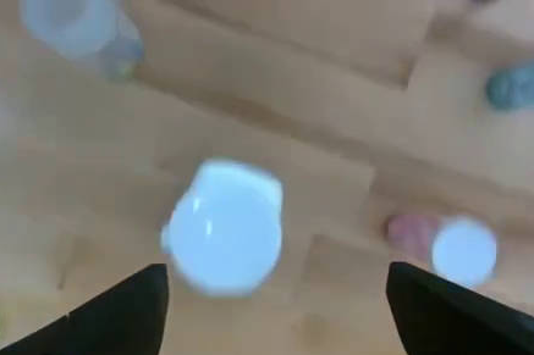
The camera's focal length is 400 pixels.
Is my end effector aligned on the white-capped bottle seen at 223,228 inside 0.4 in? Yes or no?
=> No
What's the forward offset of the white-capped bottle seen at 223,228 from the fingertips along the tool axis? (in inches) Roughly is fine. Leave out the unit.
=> 1
